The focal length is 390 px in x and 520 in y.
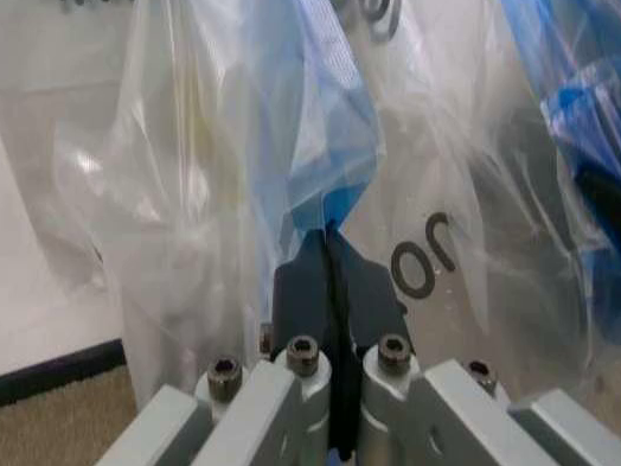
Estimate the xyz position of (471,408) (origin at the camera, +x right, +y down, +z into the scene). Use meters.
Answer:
(0.029, 0.024, 0.070)

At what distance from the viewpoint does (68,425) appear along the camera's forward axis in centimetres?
50.5

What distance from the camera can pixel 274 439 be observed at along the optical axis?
0.070 m

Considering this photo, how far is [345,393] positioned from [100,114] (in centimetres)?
29.2

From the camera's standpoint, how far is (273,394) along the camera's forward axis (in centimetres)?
7.3

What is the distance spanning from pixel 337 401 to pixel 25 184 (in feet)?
1.069

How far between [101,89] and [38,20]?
0.053m

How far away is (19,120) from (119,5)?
9.9 cm

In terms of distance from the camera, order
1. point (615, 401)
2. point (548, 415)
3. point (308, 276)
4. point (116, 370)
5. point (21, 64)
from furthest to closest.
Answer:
point (615, 401), point (116, 370), point (21, 64), point (308, 276), point (548, 415)

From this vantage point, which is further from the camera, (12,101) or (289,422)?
(12,101)

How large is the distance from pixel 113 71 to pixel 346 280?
26.3cm

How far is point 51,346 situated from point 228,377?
0.512 m

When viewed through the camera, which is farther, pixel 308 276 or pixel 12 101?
pixel 12 101

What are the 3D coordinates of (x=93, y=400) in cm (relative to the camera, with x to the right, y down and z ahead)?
(-31.3, 18.0, 52.9)

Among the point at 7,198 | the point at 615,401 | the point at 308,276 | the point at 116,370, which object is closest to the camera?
the point at 308,276

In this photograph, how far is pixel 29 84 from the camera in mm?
264

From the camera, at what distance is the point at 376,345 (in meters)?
0.092

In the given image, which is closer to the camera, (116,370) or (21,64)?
(21,64)

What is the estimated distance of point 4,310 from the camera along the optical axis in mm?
408

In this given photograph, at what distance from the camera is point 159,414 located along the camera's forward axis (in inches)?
2.84

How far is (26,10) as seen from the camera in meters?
0.240

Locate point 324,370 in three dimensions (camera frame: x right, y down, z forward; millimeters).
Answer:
(3, 24, 87)

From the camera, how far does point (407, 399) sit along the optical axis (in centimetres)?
8.2
